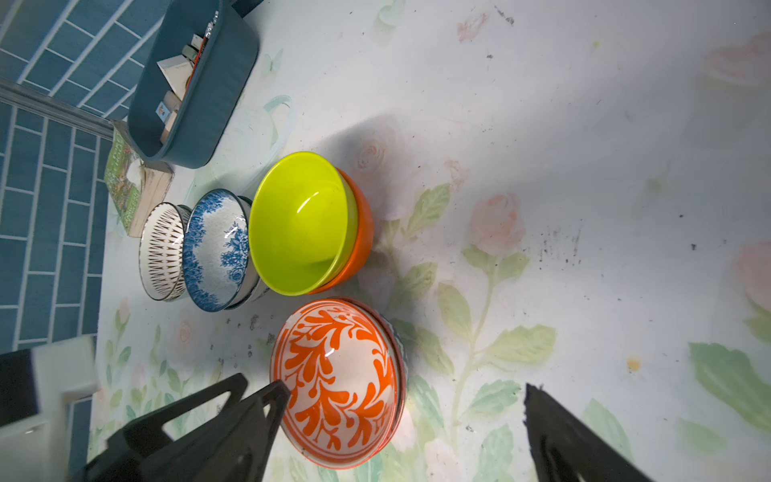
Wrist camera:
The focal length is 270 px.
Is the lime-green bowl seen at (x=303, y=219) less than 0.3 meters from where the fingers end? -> yes
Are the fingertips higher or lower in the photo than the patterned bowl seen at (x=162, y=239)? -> lower
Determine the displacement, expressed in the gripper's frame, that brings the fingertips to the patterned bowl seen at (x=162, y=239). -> 0.318 meters left, 0.069 meters down, 0.276 meters forward
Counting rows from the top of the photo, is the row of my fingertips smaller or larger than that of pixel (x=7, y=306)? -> larger
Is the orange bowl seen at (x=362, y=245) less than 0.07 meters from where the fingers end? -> no
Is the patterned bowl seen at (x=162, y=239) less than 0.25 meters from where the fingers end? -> no
